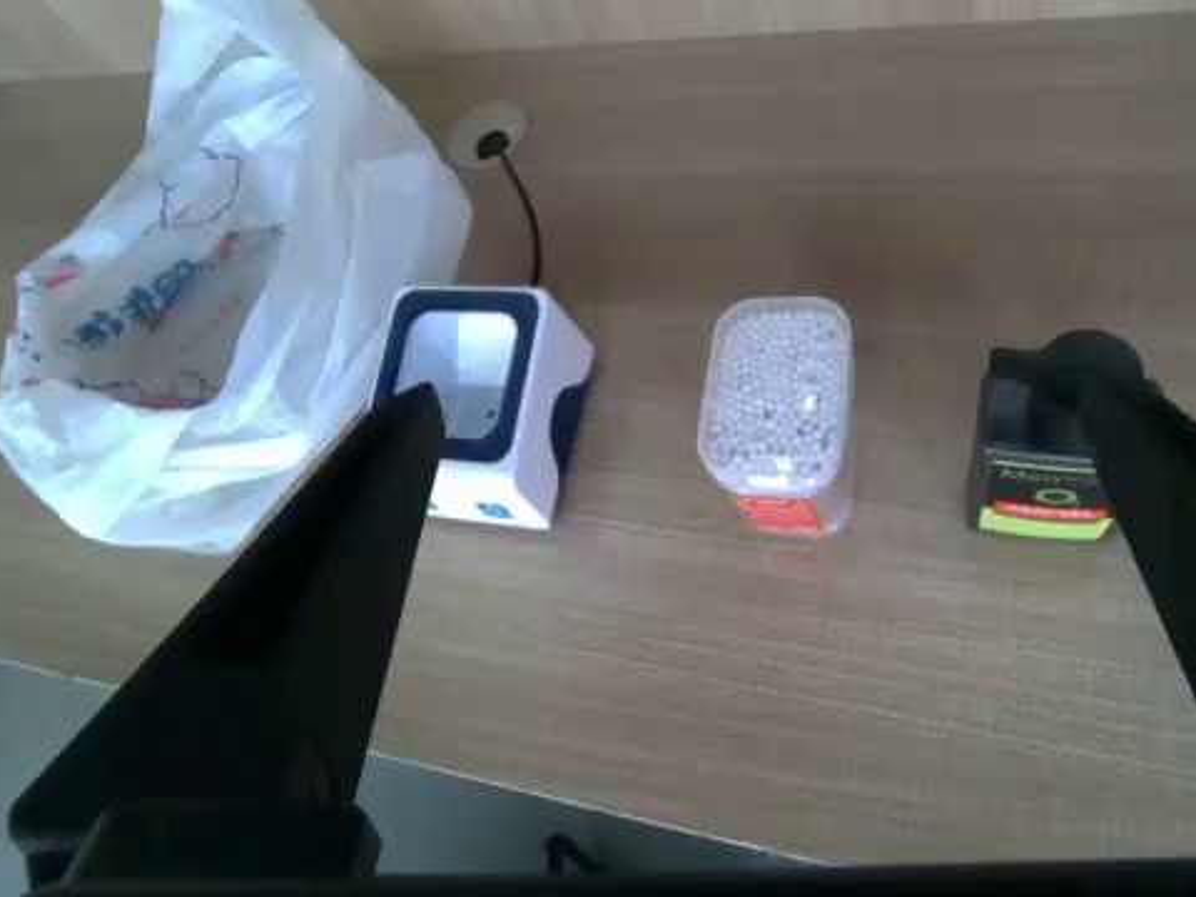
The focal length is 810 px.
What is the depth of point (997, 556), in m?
0.382
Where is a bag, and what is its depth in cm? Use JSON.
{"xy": [208, 302], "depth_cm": 55.9}
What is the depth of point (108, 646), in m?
0.481
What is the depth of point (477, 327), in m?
0.430
